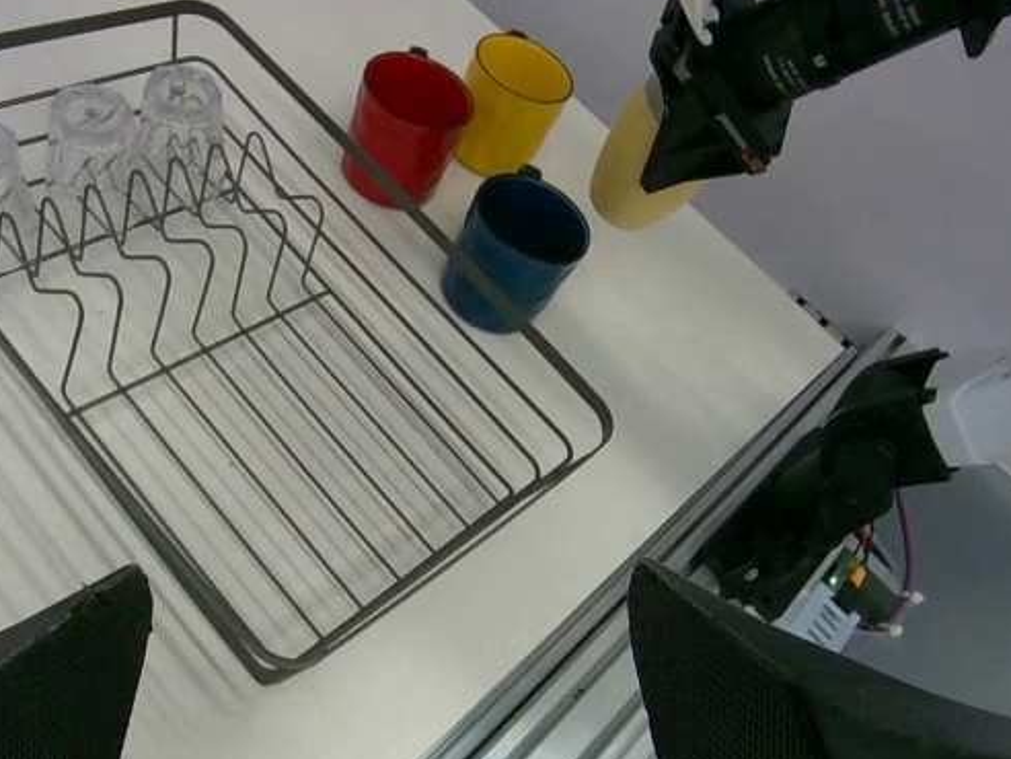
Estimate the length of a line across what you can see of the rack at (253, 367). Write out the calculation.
Physical size ~ 40.4 cm
Opposite edges: (33, 29), (448, 566)
Size in pixels = sqrt((448 - 33)**2 + (566 - 29)**2) = 679 px
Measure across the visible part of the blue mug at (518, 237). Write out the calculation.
Physical size ~ 11.8 cm
Opposite edges: (459, 316), (556, 188)
Size in pixels = sqrt((556 - 459)**2 + (316 - 188)**2) = 161 px
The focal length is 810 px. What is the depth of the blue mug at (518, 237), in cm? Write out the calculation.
Depth = focal length * physical size / size in pixels = 810 * 11.8 / 161 = 59.4 cm
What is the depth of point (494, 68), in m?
0.685
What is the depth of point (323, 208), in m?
0.598
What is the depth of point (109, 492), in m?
0.465
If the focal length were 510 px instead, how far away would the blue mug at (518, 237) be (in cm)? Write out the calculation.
Depth = focal length * physical size / size in pixels = 510 * 11.8 / 161 = 37.4 cm
